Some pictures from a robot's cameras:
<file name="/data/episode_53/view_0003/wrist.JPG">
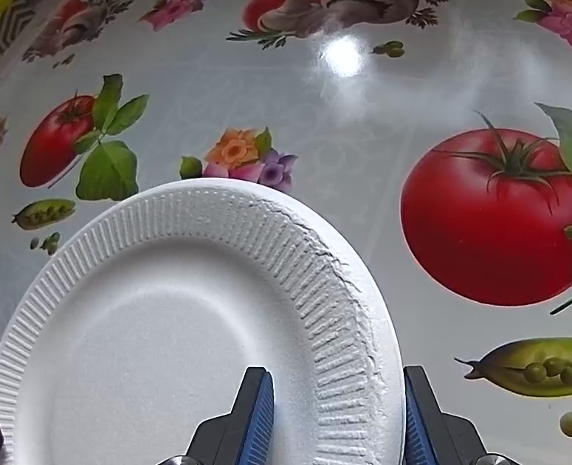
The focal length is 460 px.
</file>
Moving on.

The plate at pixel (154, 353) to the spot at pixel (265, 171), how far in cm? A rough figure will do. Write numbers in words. eight centimetres
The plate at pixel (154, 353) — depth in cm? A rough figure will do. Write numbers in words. fifteen centimetres
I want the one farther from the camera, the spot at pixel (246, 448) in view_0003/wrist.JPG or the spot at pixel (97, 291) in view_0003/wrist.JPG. the spot at pixel (97, 291) in view_0003/wrist.JPG
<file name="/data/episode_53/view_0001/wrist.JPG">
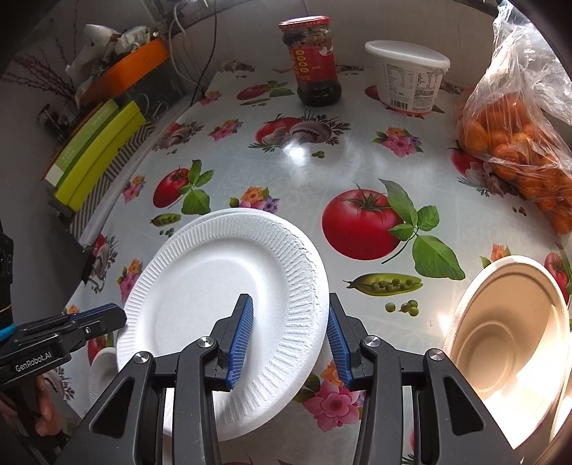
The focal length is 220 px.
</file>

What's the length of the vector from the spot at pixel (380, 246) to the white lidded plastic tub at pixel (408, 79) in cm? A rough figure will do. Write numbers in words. twenty-two centimetres
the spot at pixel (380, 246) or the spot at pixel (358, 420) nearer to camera the spot at pixel (358, 420)
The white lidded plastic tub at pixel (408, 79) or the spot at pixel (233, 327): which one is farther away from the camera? the white lidded plastic tub at pixel (408, 79)
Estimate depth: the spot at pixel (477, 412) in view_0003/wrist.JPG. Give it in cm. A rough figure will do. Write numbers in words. eleven centimetres
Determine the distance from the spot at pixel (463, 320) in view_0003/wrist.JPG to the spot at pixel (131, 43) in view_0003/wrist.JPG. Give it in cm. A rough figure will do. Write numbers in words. twenty-seven centimetres
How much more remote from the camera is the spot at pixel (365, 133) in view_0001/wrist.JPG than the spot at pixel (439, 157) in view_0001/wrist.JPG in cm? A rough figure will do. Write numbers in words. four centimetres
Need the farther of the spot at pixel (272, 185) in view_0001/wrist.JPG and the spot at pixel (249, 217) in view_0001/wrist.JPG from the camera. the spot at pixel (272, 185) in view_0001/wrist.JPG
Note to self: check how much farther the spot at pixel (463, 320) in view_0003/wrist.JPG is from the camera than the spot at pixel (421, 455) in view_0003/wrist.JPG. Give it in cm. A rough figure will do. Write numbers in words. five centimetres
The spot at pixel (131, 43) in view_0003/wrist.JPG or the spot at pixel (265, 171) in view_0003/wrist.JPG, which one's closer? the spot at pixel (265, 171) in view_0003/wrist.JPG
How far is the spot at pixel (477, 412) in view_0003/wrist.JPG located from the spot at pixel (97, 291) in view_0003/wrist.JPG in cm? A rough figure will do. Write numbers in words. fifteen centimetres
